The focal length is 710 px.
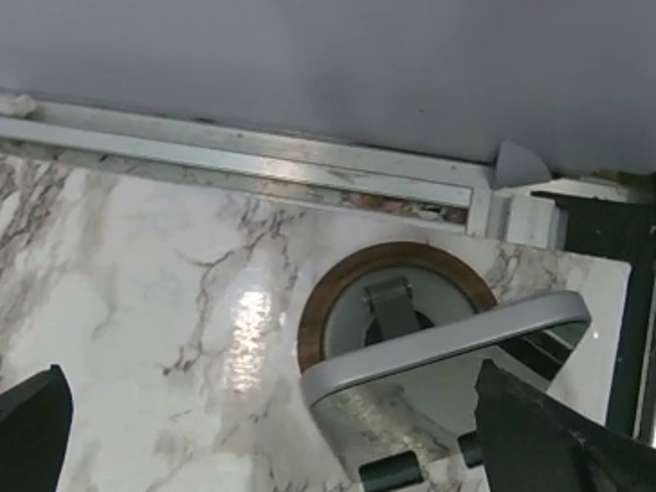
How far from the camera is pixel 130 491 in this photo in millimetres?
316

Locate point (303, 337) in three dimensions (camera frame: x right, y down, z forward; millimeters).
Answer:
(-11, 42, 320)

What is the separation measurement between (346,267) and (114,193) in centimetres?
11.7

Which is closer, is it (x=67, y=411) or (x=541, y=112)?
(x=67, y=411)

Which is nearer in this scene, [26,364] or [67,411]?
[67,411]

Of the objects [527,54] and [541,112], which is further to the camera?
[541,112]

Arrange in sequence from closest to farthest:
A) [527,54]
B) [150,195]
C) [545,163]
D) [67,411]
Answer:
[67,411] → [527,54] → [150,195] → [545,163]

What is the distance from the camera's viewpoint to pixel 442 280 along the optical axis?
31.7 centimetres

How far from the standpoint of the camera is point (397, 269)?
0.318 metres

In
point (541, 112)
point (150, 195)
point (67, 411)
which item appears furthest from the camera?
point (150, 195)

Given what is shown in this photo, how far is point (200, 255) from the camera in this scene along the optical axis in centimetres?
33.2

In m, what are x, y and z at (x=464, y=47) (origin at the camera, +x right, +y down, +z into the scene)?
(0.049, -0.071, 0.264)

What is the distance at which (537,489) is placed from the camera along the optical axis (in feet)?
0.361

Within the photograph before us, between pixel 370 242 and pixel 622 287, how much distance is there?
0.380 ft

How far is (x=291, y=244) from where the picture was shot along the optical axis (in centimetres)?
33.1

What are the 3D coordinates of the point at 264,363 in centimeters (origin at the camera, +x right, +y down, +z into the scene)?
(-3.0, 5.4, 32.3)

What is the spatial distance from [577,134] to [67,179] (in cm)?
23.9

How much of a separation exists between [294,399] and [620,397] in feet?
0.484

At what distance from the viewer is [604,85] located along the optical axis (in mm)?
276

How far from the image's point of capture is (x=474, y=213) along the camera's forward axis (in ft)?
1.145

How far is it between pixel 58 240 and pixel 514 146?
22.5 centimetres

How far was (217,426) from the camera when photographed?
319 mm

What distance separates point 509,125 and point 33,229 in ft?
0.751
